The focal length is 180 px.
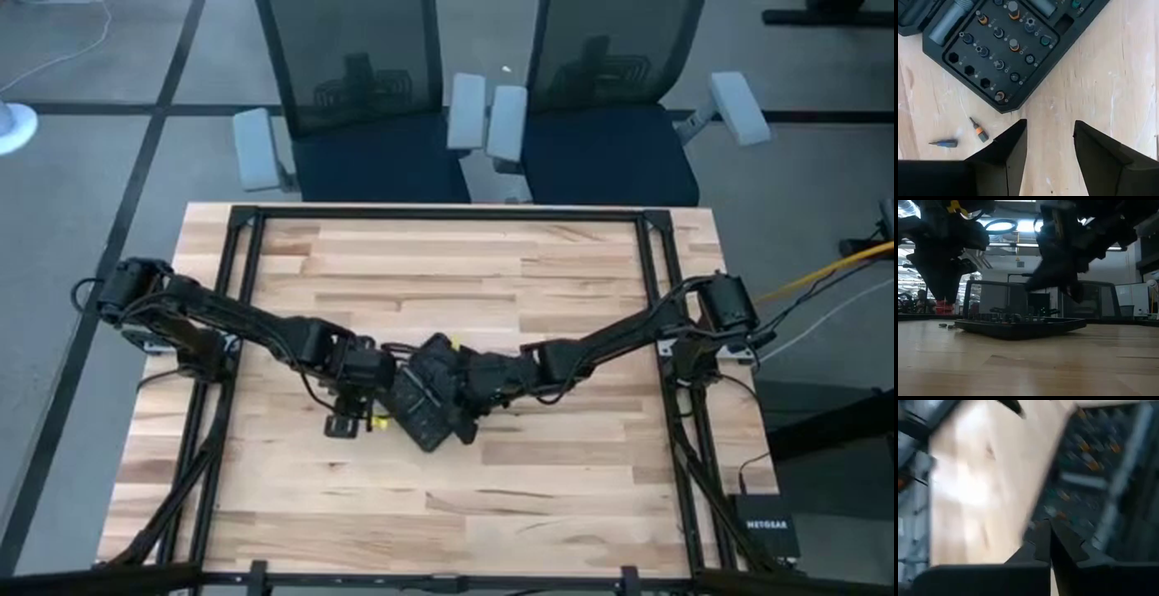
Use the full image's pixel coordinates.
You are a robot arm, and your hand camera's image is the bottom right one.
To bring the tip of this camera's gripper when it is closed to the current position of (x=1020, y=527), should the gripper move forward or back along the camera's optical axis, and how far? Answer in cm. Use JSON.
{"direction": "forward", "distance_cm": 10.0}

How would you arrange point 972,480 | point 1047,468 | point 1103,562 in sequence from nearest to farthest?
1. point 1103,562
2. point 1047,468
3. point 972,480

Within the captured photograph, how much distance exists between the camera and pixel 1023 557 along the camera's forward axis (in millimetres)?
61

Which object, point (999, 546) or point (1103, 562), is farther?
point (999, 546)

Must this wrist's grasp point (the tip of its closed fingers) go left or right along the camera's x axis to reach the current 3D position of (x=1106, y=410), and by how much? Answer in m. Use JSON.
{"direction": "right", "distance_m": 0.065}

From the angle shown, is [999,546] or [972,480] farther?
[972,480]

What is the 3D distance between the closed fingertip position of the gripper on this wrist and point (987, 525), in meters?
0.156

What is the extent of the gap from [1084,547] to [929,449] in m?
0.511

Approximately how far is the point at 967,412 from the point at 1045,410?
0.229 meters

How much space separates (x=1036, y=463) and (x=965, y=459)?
0.576 feet

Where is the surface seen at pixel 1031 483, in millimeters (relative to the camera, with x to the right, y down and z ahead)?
(5, -18, 217)

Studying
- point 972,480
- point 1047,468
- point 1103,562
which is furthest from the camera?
point 972,480

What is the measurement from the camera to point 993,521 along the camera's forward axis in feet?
0.793

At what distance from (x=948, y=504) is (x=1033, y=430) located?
0.204 metres

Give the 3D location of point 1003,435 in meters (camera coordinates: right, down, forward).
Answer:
(-0.039, -0.100, 0.283)

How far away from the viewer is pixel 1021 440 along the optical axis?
0.252 metres

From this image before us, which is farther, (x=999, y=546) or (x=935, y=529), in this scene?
(x=935, y=529)

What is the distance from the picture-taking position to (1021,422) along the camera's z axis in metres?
0.264

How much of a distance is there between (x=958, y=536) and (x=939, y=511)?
0.300 feet

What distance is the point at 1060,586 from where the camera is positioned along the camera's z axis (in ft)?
0.259

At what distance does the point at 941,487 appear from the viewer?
36.5cm

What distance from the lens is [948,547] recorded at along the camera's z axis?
11.39 inches

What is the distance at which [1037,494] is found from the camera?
0.207 meters

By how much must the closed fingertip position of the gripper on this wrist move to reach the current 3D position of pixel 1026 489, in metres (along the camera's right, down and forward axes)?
(-0.017, -0.029, 0.111)

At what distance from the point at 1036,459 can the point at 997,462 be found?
0.074m

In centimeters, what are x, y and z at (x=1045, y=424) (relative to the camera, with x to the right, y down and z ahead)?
(2.2, -9.7, 23.2)

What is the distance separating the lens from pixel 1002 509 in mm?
237
